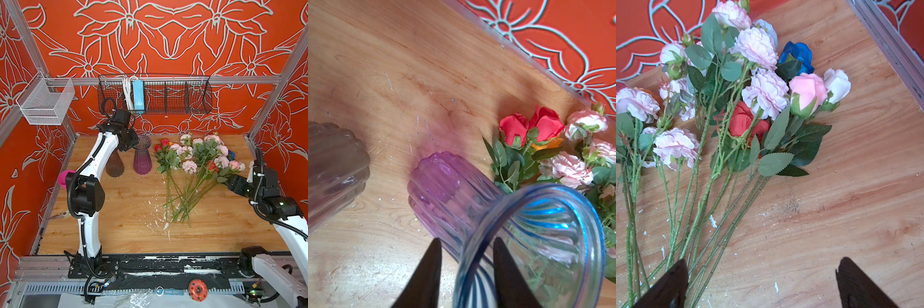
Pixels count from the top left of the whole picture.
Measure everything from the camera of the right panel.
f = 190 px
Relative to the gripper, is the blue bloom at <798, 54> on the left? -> No.
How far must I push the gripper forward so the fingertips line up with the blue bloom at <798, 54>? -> 0.294 m.
